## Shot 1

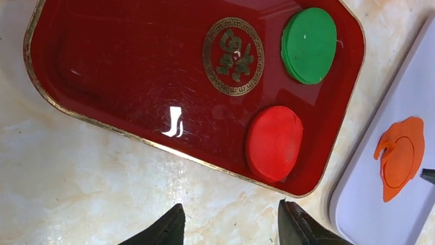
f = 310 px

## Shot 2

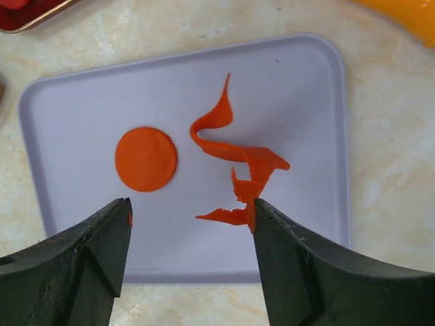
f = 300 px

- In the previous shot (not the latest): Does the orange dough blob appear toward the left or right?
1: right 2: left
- 1
